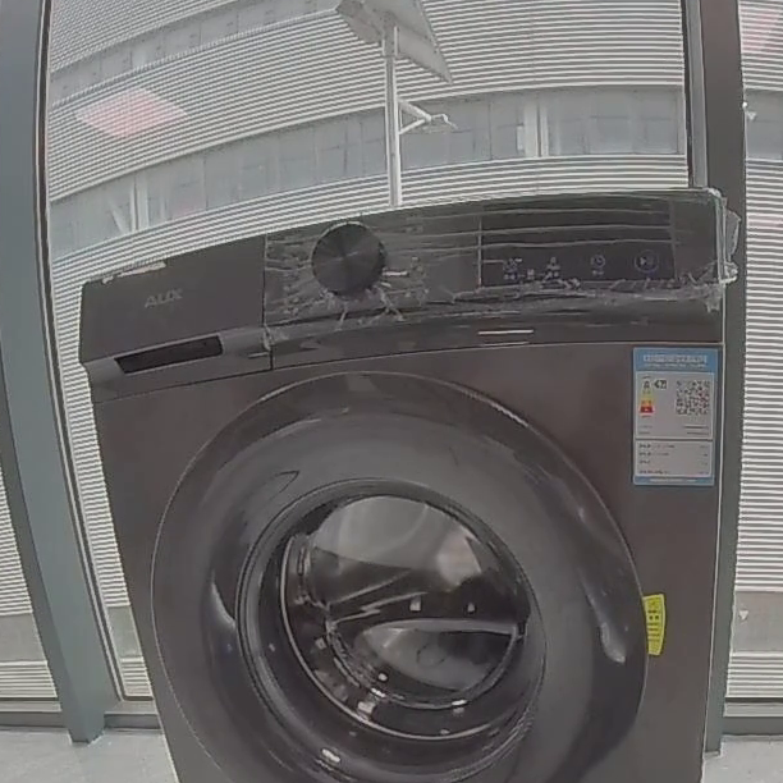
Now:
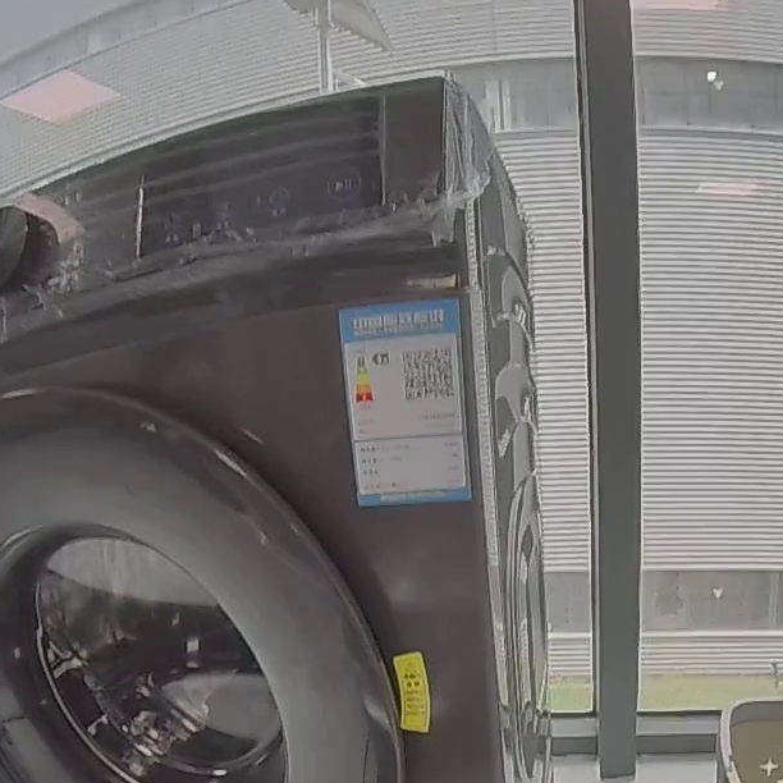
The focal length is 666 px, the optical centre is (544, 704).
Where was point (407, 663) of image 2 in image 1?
[652, 601]
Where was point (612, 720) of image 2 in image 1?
[709, 701]
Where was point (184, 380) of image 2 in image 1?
[504, 382]
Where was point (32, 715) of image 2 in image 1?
[283, 648]
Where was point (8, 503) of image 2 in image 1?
[314, 462]
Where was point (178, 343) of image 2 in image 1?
[503, 354]
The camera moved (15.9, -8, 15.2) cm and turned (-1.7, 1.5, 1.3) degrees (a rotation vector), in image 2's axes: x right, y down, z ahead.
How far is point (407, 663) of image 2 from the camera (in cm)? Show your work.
Same point in image 1: (652, 601)
Lens distortion: small
With the camera's turn undone = (652, 601) rotated by (1.7, -1.5, -1.3) degrees = (632, 579)
Disparity in x = 632 - 407 = 225 px
Pixels from centre = 632 - 544 = 88 px
Depth = (focal length * move right - pixels from centre * move ahead) / disparity = (666 * 15.9 - 88 * 15.2) / 225 = (10589.4 - 1337.6) / 225 = 9251.8 / 225 = 41.1 cm
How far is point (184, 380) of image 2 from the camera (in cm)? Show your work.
Same point in image 1: (504, 382)
Lens distortion: too large to triangulate
Depth ~ 33.7 cm
